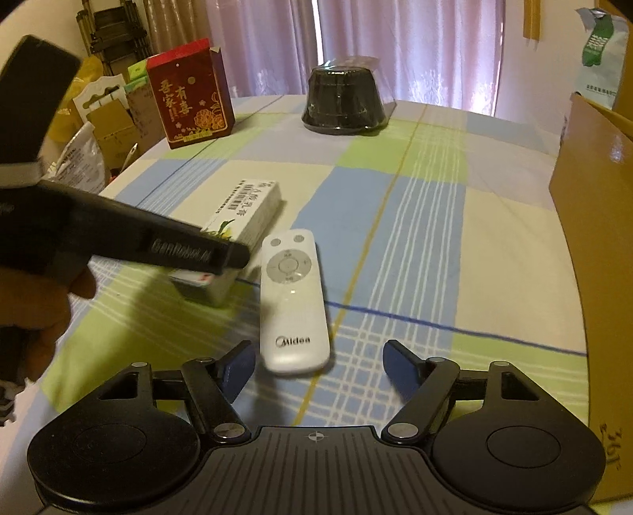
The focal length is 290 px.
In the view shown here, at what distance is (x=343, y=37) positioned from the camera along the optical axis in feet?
3.30

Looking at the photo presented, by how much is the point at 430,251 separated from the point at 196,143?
0.39 metres

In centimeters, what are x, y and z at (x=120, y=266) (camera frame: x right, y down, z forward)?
(-19.4, -0.7, 24.6)

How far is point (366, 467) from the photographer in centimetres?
4.7

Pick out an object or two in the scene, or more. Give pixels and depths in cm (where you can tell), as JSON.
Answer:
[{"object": "cardboard box", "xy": [597, 222]}, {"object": "white remote", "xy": [291, 301], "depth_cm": 18.6}]

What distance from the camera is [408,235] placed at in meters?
0.23

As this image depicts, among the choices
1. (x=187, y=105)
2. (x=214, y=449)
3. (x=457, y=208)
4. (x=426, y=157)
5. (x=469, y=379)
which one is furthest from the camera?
(x=187, y=105)

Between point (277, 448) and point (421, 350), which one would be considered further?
point (421, 350)

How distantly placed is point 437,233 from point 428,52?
47.61 inches

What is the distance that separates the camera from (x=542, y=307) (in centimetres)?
17.2

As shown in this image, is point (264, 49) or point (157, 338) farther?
point (264, 49)

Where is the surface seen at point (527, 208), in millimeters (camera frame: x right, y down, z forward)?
(218, -68, 244)

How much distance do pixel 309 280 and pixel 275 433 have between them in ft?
0.46

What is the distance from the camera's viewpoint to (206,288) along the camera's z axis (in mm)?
188

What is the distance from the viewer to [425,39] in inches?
35.11

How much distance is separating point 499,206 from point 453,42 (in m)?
1.14

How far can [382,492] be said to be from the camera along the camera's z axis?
0.04m

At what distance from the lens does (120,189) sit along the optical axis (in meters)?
0.36
